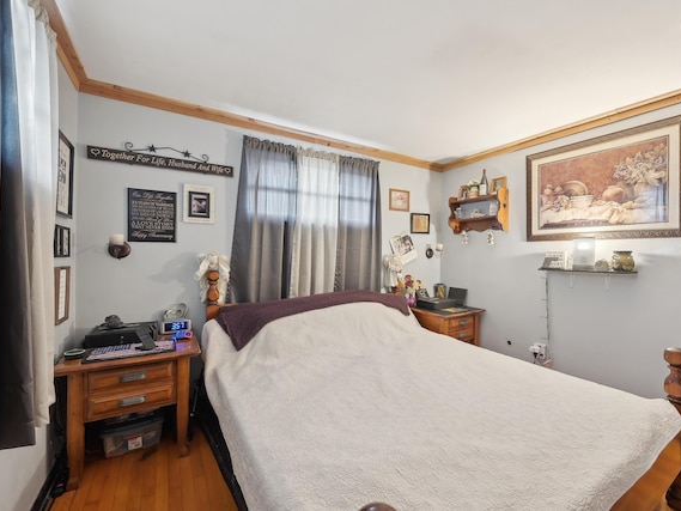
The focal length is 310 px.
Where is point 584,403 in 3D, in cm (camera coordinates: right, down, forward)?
(114, 69, 139)

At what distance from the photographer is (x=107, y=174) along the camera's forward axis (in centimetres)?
217

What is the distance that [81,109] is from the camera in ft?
6.90

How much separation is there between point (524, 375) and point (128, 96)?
3125mm

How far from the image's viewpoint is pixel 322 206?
287cm

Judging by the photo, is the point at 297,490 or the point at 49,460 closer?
the point at 297,490

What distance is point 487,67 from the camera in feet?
5.74

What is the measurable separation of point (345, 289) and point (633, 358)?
7.56 ft

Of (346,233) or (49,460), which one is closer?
(49,460)

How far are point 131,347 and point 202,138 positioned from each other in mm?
1570

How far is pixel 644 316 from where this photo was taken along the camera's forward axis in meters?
2.14

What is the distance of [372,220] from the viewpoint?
10.3 feet

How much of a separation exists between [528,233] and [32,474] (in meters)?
3.65

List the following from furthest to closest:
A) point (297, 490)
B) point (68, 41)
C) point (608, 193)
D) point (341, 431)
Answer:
point (608, 193) → point (68, 41) → point (341, 431) → point (297, 490)

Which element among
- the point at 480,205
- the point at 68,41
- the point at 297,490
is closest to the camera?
the point at 297,490

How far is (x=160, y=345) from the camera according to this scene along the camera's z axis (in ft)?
6.36

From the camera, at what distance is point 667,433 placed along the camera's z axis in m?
1.24

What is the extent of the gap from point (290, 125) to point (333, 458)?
2420 mm

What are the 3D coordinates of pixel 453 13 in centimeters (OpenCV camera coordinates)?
(51, -108, 137)

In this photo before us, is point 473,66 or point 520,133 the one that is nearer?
point 473,66

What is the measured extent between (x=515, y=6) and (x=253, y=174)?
198 cm

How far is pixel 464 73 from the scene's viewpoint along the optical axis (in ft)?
5.93

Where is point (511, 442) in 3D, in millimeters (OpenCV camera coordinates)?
(646, 703, 1136)
